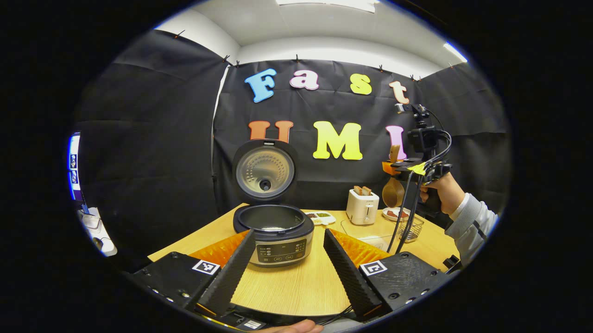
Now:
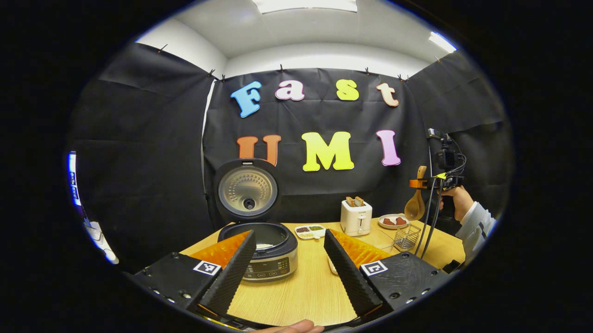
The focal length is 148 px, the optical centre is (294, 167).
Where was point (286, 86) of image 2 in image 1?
[301, 75]
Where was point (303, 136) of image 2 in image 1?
[315, 124]
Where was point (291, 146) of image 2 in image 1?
[302, 133]
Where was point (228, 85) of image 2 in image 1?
[242, 71]
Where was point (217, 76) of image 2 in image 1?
[231, 61]
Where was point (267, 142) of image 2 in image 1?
[279, 127]
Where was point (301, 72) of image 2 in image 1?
[317, 64]
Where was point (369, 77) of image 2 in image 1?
[383, 74]
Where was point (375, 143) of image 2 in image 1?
[384, 137]
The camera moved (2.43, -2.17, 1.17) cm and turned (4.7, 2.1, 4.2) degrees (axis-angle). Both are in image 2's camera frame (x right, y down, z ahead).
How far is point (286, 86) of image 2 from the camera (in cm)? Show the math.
Same point in image 1: (301, 75)
Lens distortion: too large to triangulate
Depth ≈ 109.6 cm
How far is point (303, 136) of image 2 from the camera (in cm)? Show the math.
Same point in image 1: (315, 124)
Lens distortion: too large to triangulate
Depth ≈ 103.6 cm
